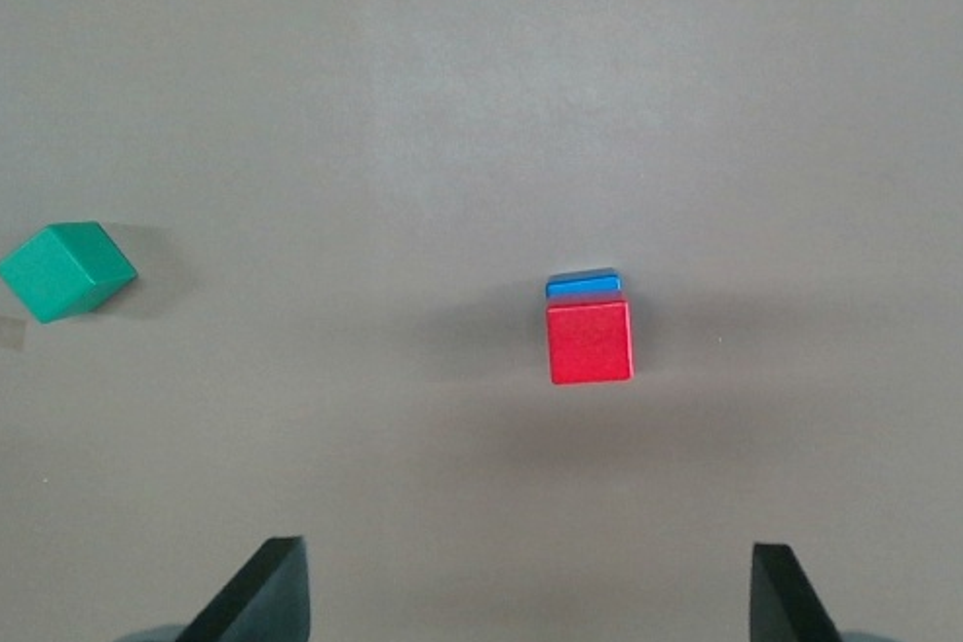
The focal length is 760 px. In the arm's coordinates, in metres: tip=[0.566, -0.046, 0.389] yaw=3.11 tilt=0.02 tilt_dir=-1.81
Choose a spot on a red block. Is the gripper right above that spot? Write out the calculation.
Red block: pixel (587, 328)
Going straight down, the gripper lands at: (561, 333)
Offset right in the picture: about 0.015 m
Offset up in the picture: about 0.003 m
Picture right, in the arm's axes = (cos(yaw), sin(yaw)) = (cos(3.11), sin(3.11)) = (-1.000, 0.032)
Picture up, in the arm's axes = (-sin(yaw), cos(yaw)) = (-0.032, -1.000)
Move = offset right * picture right + offset up * picture up = 0.015 * (-1.000, 0.032) + 0.003 * (-0.032, -1.000) = (-0.015, -0.003) m
Goal = tip + move = (0.566, -0.046) + (-0.015, -0.003) = (0.551, -0.049) m
Length of the move = sqrt((-0.015)^2 + (-0.003)^2) = 0.015 m
Lined up (within 0.02 m)? 0.015 < 0.02, so yes
